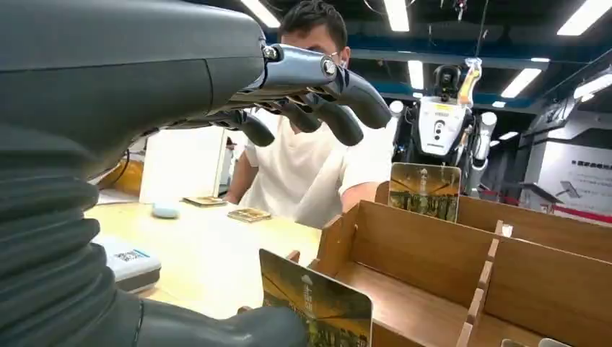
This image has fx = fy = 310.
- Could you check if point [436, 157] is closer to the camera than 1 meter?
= no
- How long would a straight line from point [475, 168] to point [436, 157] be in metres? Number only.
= 0.23
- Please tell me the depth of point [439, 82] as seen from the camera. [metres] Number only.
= 1.97
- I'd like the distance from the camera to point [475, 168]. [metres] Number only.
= 1.89
